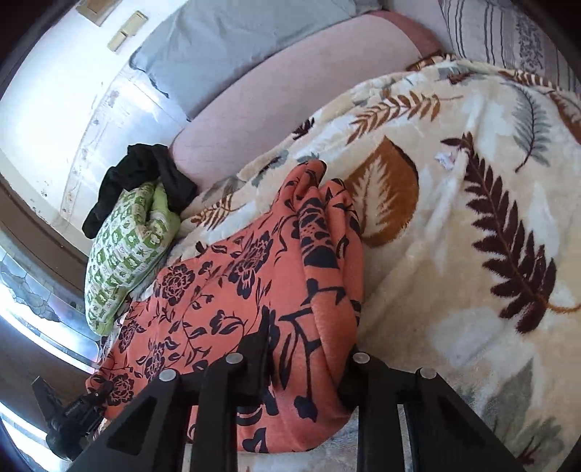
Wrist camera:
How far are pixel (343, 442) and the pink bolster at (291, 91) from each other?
Around 20.2 inches.
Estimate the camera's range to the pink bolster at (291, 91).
14.0 inches or so.
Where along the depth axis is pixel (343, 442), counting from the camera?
Pixel (343, 442) sits about 4.1 inches away.
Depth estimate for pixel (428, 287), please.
Roughly 5.3 inches.
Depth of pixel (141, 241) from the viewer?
Around 15.7 inches.
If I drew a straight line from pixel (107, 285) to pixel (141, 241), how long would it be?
It's about 7.7 inches.
